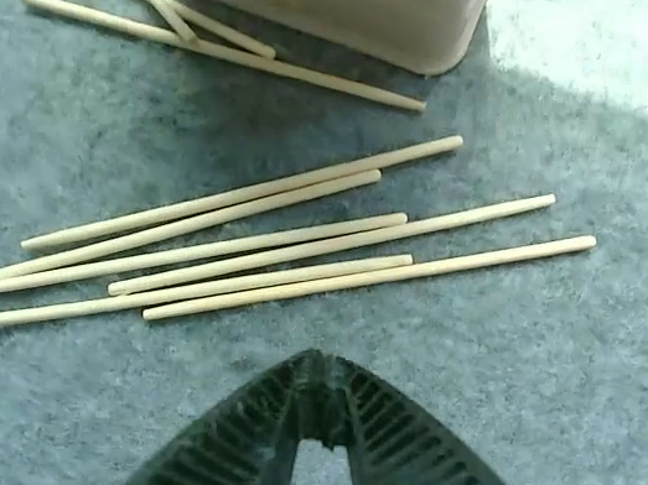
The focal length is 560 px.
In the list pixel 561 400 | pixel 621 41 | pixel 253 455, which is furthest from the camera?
pixel 621 41

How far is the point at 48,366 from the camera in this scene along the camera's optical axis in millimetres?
240

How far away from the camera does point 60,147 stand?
0.256m

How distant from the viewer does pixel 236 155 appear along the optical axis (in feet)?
0.824

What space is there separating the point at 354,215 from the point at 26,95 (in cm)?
15.7

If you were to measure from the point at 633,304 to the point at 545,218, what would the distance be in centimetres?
5.2

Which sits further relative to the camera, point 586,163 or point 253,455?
point 586,163

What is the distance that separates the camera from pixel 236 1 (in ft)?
0.864

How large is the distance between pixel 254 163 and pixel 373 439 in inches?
6.72

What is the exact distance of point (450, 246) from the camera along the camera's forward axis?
23.9 centimetres

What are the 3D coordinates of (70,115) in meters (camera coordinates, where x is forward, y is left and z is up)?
(0.259, 0.112, 0.056)

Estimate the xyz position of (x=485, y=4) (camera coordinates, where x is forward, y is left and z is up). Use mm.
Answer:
(263, -76, 112)

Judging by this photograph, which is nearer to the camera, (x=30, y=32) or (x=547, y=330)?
(x=547, y=330)

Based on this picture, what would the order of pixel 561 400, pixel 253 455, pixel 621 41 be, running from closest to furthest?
pixel 253 455 < pixel 561 400 < pixel 621 41

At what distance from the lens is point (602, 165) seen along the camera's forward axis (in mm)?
244

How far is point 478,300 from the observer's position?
9.25 inches

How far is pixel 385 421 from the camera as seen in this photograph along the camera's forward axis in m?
0.104

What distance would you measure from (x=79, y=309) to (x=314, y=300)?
0.098 meters

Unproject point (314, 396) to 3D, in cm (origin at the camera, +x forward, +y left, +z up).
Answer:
(11.5, 0.2, -3.2)

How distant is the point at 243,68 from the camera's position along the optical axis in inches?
10.24

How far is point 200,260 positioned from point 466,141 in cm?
12.9

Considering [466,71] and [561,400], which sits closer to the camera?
[561,400]

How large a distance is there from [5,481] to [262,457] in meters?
0.193
